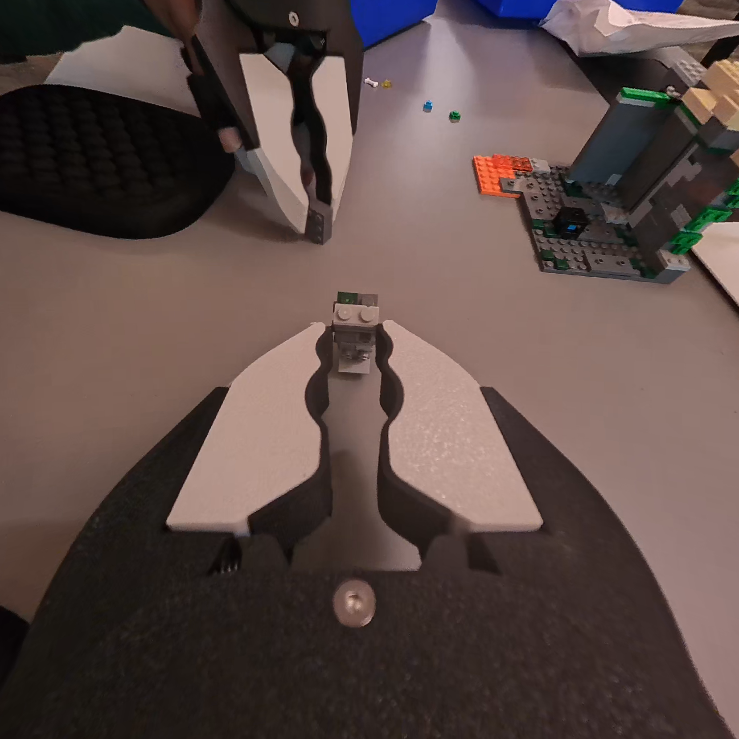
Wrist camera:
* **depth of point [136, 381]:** 0.179m
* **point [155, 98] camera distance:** 0.293m
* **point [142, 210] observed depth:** 0.211m
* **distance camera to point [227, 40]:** 0.159m
